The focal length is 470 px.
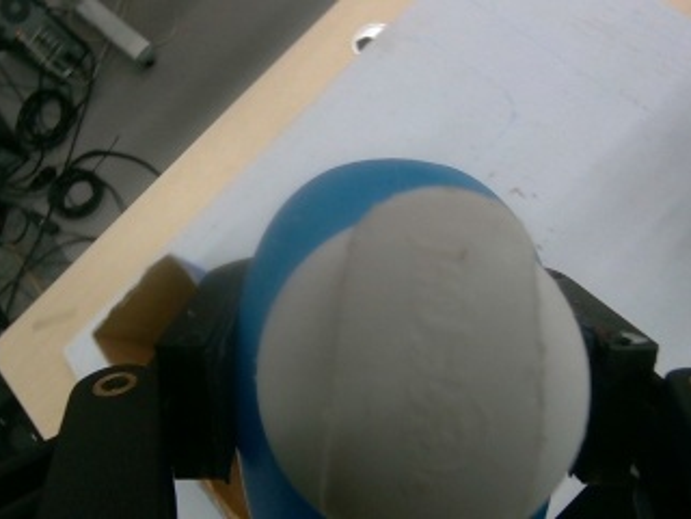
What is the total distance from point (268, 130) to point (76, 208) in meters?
0.973

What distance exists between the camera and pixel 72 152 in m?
1.361

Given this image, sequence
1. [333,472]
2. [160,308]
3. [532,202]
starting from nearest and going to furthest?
[333,472] → [160,308] → [532,202]

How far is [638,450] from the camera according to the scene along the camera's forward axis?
74mm

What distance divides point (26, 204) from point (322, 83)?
1160 mm

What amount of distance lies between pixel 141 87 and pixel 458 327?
154.7 cm

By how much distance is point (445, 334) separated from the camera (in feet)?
0.200

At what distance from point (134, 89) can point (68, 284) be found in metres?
0.987

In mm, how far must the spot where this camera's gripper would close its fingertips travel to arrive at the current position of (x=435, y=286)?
52

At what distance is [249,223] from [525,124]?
1.124 ft

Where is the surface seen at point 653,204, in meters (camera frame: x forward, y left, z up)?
(0.500, -0.325, 0.058)

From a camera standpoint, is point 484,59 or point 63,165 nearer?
point 484,59

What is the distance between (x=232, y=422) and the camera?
7.9cm

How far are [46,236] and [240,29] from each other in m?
0.822

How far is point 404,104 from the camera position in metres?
0.570

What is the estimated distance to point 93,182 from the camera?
4.356ft

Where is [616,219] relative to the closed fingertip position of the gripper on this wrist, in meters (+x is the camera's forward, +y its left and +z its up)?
(0.388, -0.280, 0.050)

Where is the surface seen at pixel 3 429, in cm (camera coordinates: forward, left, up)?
(112.6, 84.2, -41.8)

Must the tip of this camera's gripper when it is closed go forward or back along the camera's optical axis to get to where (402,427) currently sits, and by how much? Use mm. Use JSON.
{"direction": "back", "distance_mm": 54}

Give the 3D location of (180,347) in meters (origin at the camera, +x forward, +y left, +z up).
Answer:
(0.070, 0.025, -0.013)

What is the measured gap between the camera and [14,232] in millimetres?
1328

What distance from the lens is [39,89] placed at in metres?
1.412

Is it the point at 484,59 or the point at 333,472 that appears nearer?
the point at 333,472

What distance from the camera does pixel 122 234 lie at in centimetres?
60.4

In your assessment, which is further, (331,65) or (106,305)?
(331,65)

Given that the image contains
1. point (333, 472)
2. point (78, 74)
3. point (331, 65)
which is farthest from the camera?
point (78, 74)

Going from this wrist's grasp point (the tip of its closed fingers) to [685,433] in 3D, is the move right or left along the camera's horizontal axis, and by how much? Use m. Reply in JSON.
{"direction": "right", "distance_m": 0.038}
